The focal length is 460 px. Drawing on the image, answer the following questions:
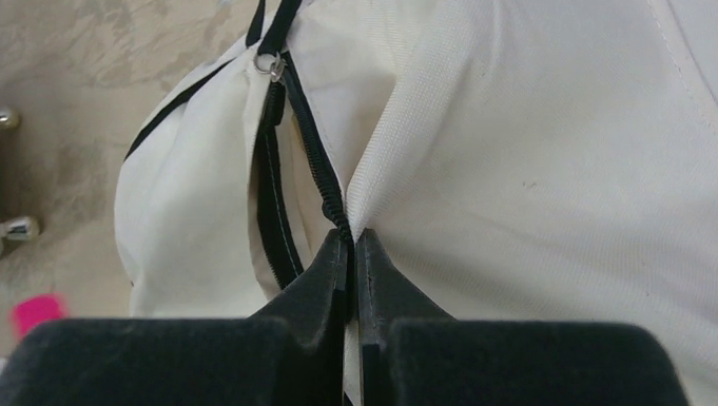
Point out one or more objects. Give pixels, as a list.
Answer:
- black zipper [309,140]

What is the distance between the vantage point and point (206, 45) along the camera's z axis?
390 mm

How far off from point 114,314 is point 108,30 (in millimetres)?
275

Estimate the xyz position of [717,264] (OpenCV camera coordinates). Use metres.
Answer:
(0.180, 0.031, 0.229)

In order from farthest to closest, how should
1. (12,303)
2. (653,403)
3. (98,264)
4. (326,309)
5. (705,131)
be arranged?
(12,303) → (98,264) → (705,131) → (326,309) → (653,403)

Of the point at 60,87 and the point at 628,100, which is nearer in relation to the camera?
the point at 628,100

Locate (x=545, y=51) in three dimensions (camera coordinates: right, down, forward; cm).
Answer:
(9.9, -8.1, 24.1)

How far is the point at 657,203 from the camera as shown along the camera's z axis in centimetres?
23.8

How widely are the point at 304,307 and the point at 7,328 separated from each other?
21.72 inches

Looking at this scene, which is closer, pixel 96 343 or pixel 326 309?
pixel 96 343

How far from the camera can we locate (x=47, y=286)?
460 millimetres

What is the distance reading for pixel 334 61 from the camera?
9.00 inches

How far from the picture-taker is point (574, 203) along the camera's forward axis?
24.7cm

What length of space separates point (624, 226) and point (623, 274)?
0.025 meters

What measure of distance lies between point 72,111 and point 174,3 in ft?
0.525

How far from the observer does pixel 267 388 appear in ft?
0.107

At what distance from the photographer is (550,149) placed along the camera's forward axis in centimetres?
25.1

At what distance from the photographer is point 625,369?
0.032 metres
